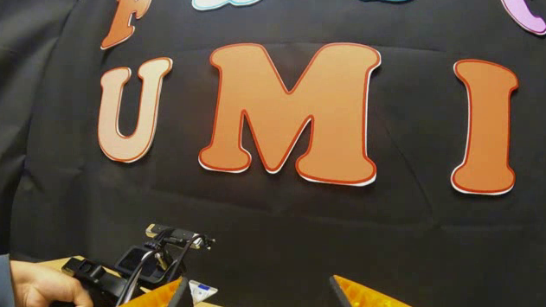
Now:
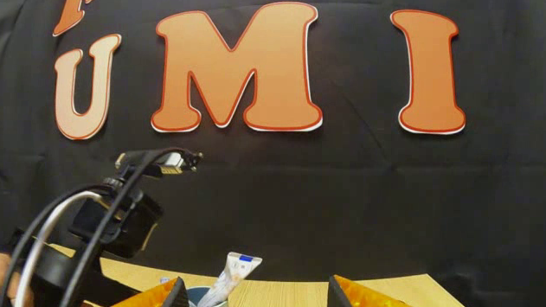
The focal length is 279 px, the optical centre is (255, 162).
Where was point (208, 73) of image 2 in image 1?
[263, 115]
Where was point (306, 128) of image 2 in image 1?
[359, 183]
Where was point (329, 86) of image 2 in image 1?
[385, 139]
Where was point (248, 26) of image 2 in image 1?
[308, 67]
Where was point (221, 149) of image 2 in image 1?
[267, 195]
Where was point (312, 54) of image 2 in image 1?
[372, 103]
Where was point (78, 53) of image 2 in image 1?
[126, 71]
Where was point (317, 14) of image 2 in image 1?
[380, 59]
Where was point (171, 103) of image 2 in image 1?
[221, 141]
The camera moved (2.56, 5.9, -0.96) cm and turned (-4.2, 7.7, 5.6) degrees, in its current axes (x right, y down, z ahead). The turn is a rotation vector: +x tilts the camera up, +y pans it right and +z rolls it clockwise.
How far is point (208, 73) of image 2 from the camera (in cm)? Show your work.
In image 1: (263, 115)
Lens distortion: too large to triangulate
Depth by eye ≈ 52.2 cm
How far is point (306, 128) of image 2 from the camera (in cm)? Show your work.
In image 1: (359, 183)
Lens distortion: too large to triangulate
Depth by eye ≈ 49.4 cm
